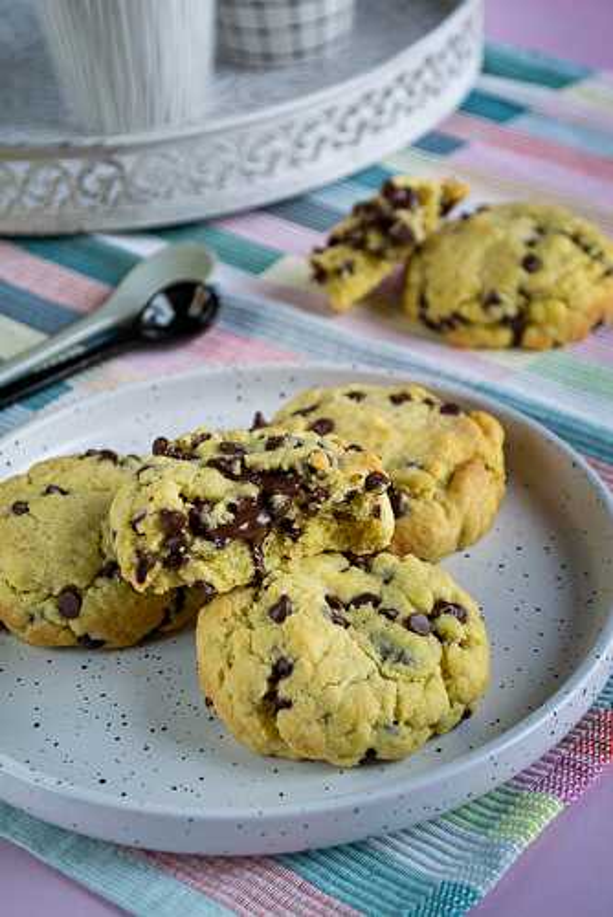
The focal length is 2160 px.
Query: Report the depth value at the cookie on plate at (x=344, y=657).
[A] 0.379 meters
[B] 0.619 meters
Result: [B]
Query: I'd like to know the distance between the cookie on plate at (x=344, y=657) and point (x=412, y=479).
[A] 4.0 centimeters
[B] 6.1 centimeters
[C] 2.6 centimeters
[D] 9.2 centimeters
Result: [D]
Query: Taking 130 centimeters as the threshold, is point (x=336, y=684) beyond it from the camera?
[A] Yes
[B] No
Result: [B]
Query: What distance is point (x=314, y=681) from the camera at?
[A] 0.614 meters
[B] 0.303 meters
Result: [A]
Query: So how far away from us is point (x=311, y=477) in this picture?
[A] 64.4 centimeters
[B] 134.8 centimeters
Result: [A]
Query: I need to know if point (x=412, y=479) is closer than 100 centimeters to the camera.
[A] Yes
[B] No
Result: [A]
